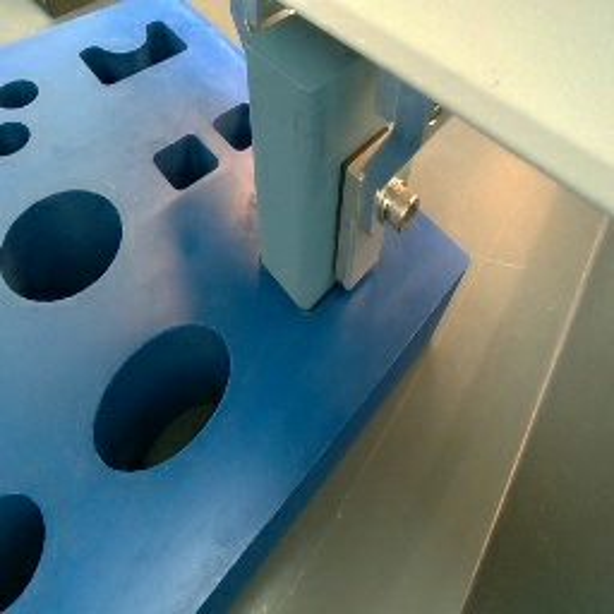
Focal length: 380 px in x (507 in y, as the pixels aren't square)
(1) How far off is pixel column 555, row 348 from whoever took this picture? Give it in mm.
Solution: Roughly 207 millimeters.
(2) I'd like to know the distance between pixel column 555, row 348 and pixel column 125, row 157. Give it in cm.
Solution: ~23.6 centimeters
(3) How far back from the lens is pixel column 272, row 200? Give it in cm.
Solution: Estimated at 12.9 centimeters.
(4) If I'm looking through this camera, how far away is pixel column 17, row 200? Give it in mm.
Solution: That's 155 millimeters.
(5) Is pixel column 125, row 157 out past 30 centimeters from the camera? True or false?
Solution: False.
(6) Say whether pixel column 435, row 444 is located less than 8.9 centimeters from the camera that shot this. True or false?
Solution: False.
